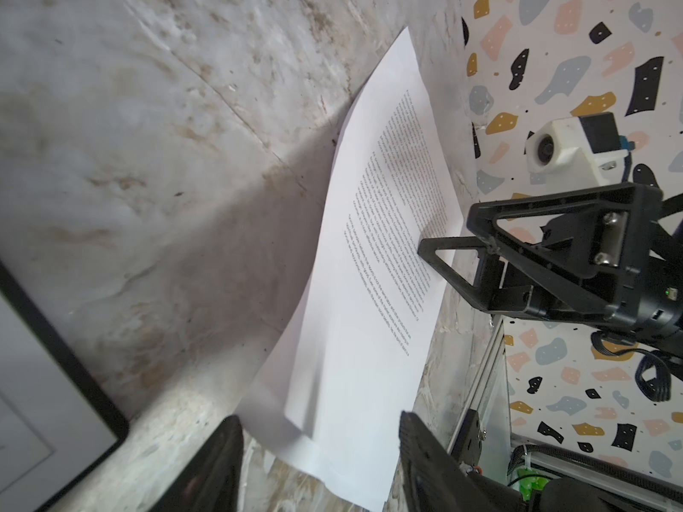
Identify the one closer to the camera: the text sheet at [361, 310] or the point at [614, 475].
The text sheet at [361, 310].
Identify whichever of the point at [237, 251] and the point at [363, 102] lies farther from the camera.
The point at [363, 102].
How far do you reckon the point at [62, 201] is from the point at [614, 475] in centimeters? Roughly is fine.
~81 cm.
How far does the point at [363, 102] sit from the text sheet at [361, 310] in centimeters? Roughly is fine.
~14 cm.
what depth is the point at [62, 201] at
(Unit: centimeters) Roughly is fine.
~8 cm.
